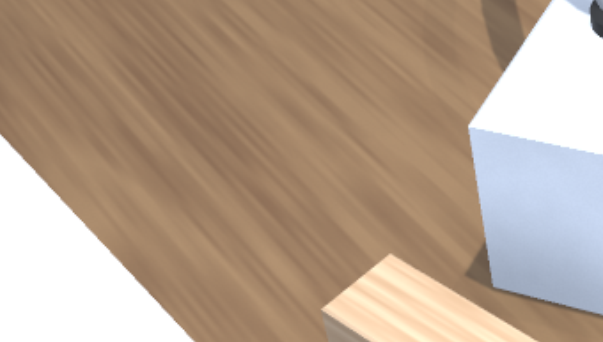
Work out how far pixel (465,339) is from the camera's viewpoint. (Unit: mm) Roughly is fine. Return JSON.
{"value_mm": 540}
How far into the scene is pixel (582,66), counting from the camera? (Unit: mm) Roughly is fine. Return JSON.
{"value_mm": 554}
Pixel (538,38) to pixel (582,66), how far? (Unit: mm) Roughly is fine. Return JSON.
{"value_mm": 20}
